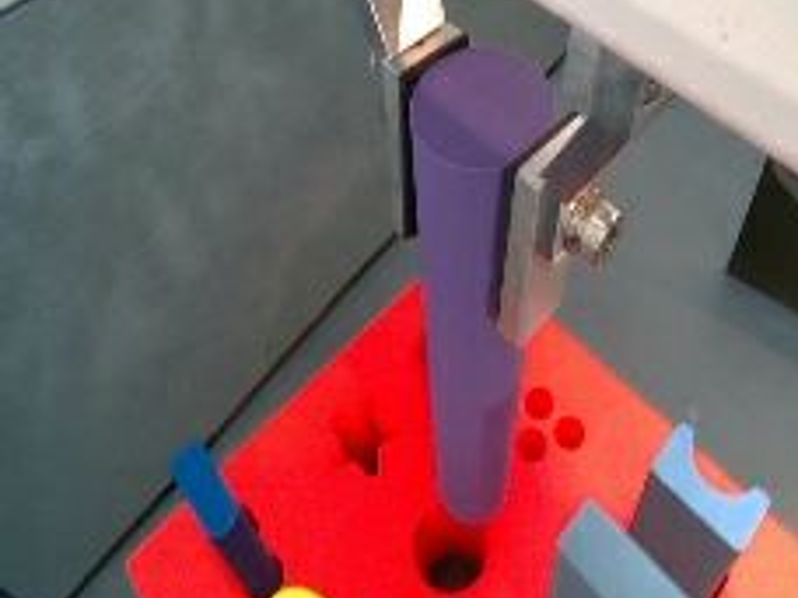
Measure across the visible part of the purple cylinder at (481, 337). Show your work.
Real size ≈ 15.3 cm
Edge pixels: (481, 50), (481, 522)
Size in pixels = 522 − 50 = 472 px
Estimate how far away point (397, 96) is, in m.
0.132
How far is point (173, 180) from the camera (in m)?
0.340
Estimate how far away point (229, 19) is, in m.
0.359
